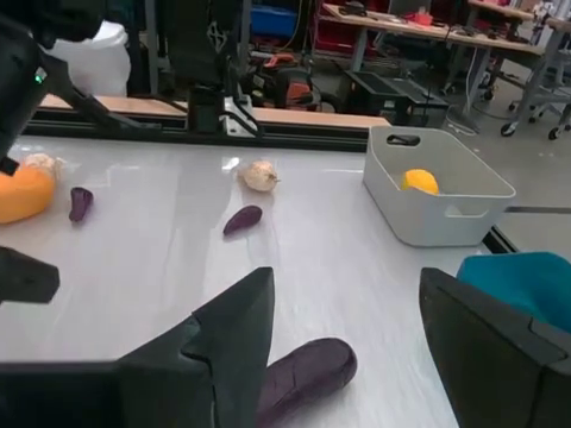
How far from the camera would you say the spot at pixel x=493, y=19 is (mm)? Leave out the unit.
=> 3535
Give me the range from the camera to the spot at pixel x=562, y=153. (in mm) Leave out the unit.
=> 3347
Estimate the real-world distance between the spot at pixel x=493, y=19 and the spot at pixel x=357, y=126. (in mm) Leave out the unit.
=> 3771
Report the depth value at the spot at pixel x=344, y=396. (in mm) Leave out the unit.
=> 300
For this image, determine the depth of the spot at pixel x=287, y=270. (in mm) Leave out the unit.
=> 412
